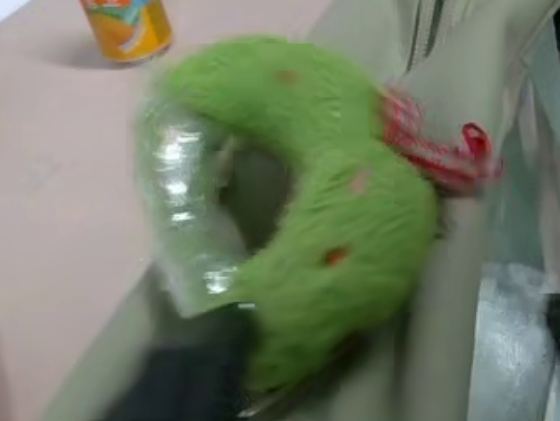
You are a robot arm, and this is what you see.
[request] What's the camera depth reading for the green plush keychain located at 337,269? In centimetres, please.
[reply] approx. 11.0 centimeters
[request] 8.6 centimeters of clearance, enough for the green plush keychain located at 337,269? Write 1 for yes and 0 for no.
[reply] 1
